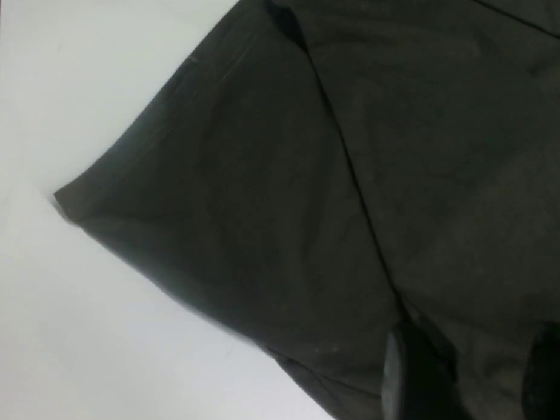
Q: Range to the point at (140, 370)? Reply in plain English.
A: The point at (140, 370) sits 35.8 centimetres from the camera.
Q: Camera distance of the point at (146, 291)? Reply in plain English.
A: By my estimate, the point at (146, 291) is 37.1 centimetres from the camera.
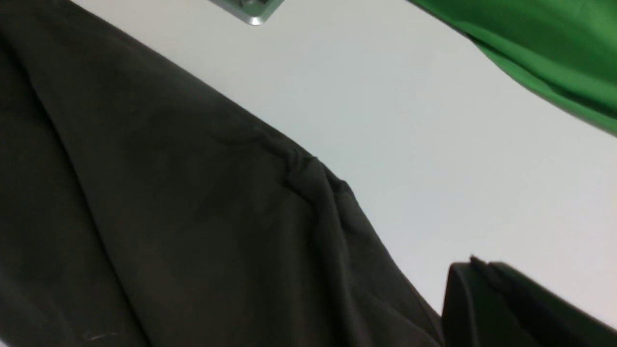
Q: Range to the point at (524, 214)? Reply in plain English.
A: The point at (524, 214) sits 37.1 centimetres from the camera.
Q: Camera distance of the point at (372, 116)? Reply in plain English.
A: By my estimate, the point at (372, 116) is 37.7 centimetres from the camera.
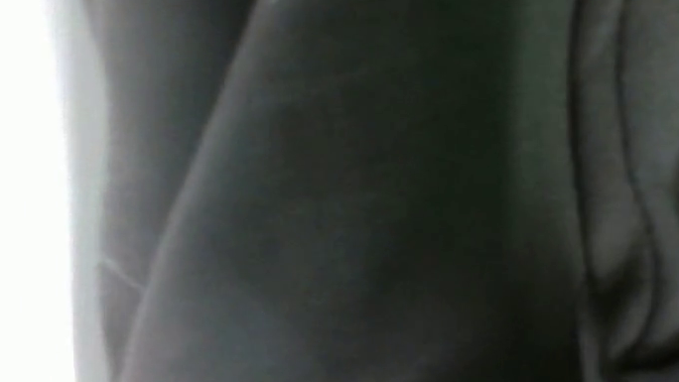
Q: Range to the point at (410, 238)? Reply in plain English.
A: The point at (410, 238) sits 12.0 centimetres from the camera.
Q: Camera distance of the point at (303, 283)? Reply in plain English.
A: By my estimate, the point at (303, 283) is 12.0 centimetres from the camera.
